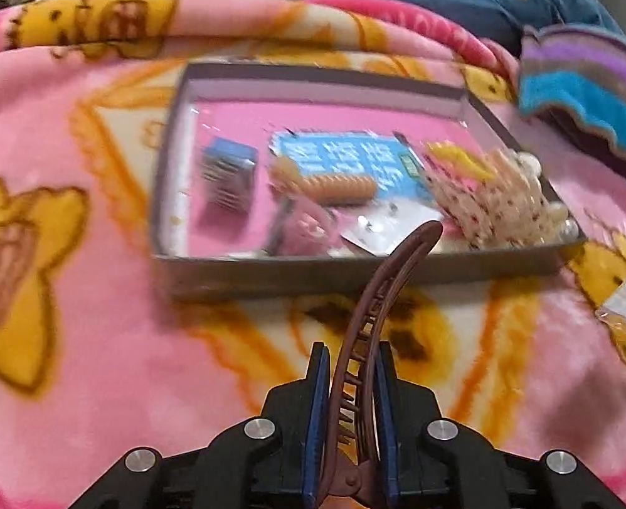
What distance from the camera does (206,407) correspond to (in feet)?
0.550

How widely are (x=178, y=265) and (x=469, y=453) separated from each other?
0.505 ft

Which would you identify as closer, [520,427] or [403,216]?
[520,427]

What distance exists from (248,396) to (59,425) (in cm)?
9.7

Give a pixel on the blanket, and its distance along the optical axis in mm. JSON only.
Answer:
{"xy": [35, 365], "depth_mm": 157}

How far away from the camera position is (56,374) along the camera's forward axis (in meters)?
0.159

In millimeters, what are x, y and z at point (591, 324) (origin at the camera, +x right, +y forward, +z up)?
(215, 239, -54)

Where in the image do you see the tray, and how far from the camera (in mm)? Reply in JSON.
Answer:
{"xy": [323, 280], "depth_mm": 210}

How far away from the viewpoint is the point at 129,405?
0.524 ft

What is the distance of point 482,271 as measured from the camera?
0.239 m

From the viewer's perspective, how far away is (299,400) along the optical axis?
8.7 centimetres

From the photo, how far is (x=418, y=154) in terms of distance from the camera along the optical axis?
1.101 ft

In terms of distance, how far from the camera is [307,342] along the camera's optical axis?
0.662 ft

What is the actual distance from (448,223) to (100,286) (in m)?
0.241

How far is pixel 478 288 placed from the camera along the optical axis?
0.249m

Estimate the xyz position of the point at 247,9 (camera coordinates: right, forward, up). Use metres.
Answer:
(-0.084, 0.390, 0.291)

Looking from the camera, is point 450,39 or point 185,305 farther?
point 450,39

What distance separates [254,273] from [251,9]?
0.364 metres

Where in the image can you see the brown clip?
(381, 316)

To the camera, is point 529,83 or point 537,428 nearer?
point 537,428
